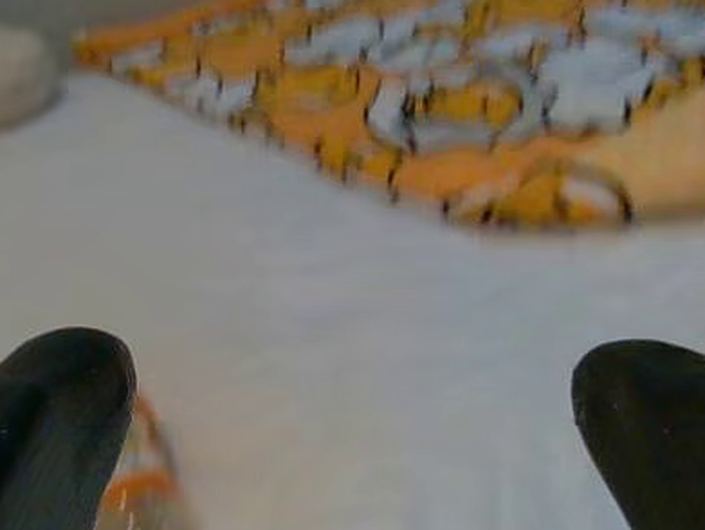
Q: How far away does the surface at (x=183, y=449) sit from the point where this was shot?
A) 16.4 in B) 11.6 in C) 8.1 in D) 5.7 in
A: A) 16.4 in
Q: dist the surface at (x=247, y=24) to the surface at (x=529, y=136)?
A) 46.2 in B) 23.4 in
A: B) 23.4 in
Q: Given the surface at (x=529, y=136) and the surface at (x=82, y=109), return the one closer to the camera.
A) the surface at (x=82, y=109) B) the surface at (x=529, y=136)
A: B) the surface at (x=529, y=136)
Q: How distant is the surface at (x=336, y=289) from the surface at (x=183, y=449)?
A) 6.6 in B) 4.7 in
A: A) 6.6 in
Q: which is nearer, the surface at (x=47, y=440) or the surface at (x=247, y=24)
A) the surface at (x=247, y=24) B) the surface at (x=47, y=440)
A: B) the surface at (x=47, y=440)
